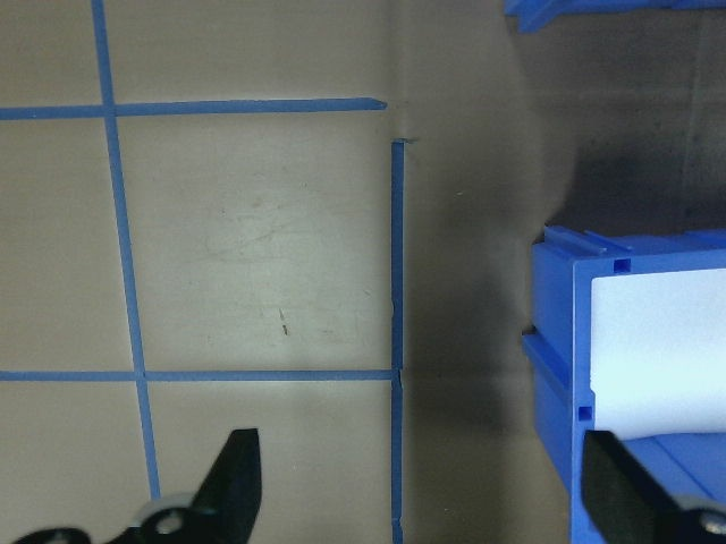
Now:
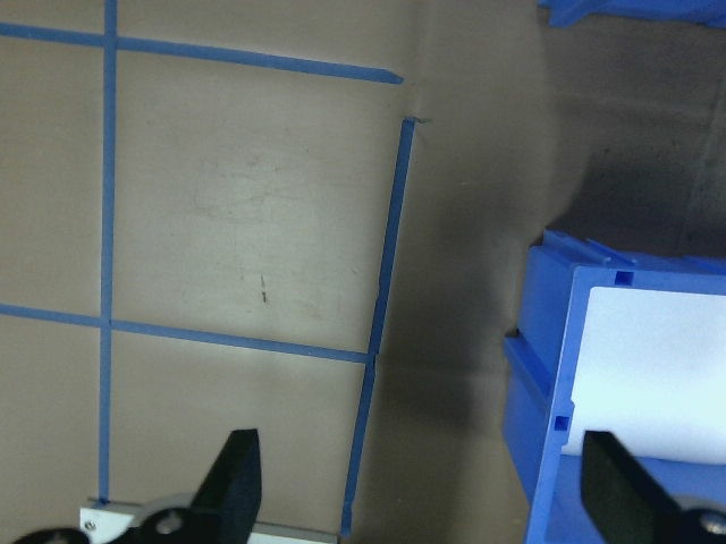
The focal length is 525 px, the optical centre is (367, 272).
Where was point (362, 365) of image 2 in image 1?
[388, 382]
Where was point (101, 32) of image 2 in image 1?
[99, 103]
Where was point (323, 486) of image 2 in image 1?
[368, 505]
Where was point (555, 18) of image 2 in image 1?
[523, 25]
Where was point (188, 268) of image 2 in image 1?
[210, 312]
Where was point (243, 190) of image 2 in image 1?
[251, 231]
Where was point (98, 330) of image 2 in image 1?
[134, 384]
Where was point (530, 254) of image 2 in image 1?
[533, 252]
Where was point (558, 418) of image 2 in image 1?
[581, 409]
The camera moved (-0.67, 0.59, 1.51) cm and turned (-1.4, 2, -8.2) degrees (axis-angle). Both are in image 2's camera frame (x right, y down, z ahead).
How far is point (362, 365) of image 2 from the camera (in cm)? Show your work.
In image 1: (388, 382)
Lens distortion: small
Corrected for the turn = (388, 382) rotated by (1.4, -2, 8.2) degrees = (355, 369)
Disparity in x = 355 − 362 = -7 px, too small to triangulate
Depth ≈ 46.7 cm
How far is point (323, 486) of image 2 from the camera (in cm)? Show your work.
In image 1: (368, 505)
Lens distortion: small
Corrected for the turn = (368, 505) rotated by (1.4, -2, 8.2) degrees = (318, 487)
Disparity in x = 318 − 323 = -5 px, too small to triangulate
Depth ≈ 49.9 cm
